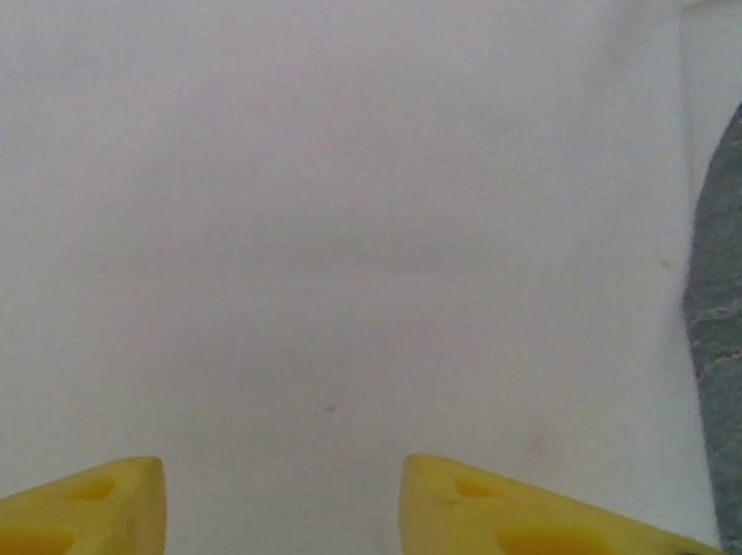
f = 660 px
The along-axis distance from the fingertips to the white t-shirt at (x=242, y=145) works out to 0.081 m.
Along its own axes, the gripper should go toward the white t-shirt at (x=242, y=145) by 0.010 m to the left and 0.025 m up.
